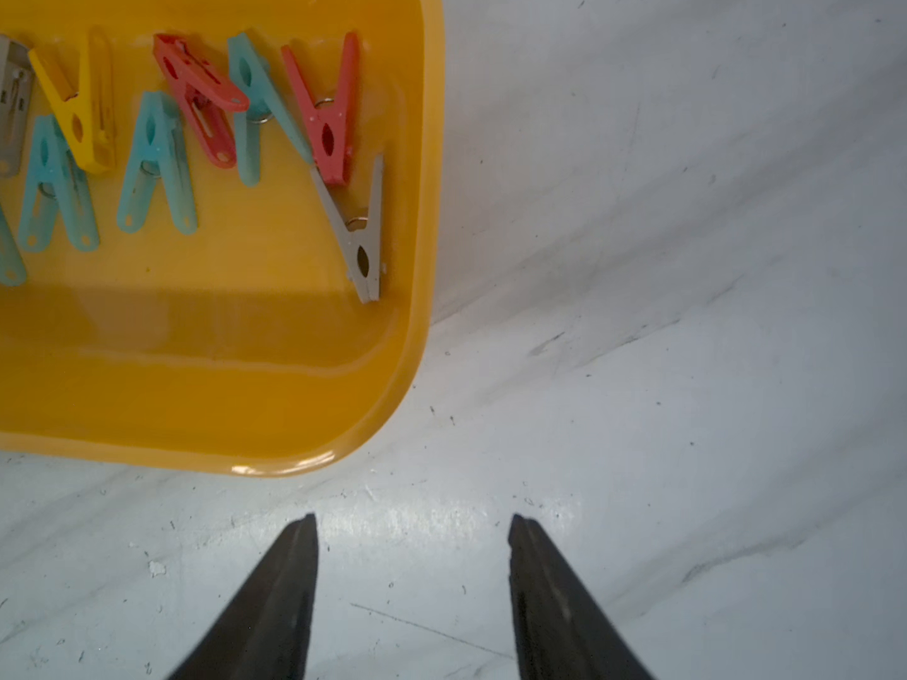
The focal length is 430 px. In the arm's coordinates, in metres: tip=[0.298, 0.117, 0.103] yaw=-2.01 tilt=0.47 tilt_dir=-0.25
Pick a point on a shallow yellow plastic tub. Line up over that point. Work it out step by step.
Shallow yellow plastic tub: pixel (203, 350)
Going straight down, the gripper lands at: (437, 427)
Offset right in the picture ~ -0.102 m
Offset up in the picture ~ 0.031 m
Picture right, in the arm's axes = (cos(yaw), sin(yaw)) = (cos(-2.01), sin(-2.01)) = (-0.425, -0.905)
Picture up, in the arm's axes = (-sin(yaw), cos(yaw)) = (0.905, -0.425)
Move = offset right * picture right + offset up * picture up = -0.102 * (-0.425, -0.905) + 0.031 * (0.905, -0.425) = (0.071, 0.079) m
New position = tip + move = (0.298, 0.117) + (0.071, 0.079) = (0.369, 0.196) m
Distance to move = sqrt(0.071**2 + 0.079**2) = 0.106 m
Lined up to begin with (within 0.02 m)? 0.106 >= 0.02, so no
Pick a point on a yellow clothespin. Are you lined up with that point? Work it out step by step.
Yellow clothespin: pixel (81, 105)
Going straight down, the gripper lands at: (437, 427)
Offset right in the picture ~ -0.144 m
Offset up in the picture ~ 0.123 m
Picture right, in the arm's axes = (cos(yaw), sin(yaw)) = (cos(-2.01), sin(-2.01)) = (-0.425, -0.905)
Picture up, in the arm's axes = (-sin(yaw), cos(yaw)) = (0.905, -0.425)
Move = offset right * picture right + offset up * picture up = -0.144 * (-0.425, -0.905) + 0.123 * (0.905, -0.425) = (0.173, 0.078) m
New position = tip + move = (0.298, 0.117) + (0.173, 0.078) = (0.471, 0.195) m
Distance to move = sqrt(0.173**2 + 0.078**2) = 0.190 m
Lined up (within 0.02 m)? 0.190 >= 0.02, so no
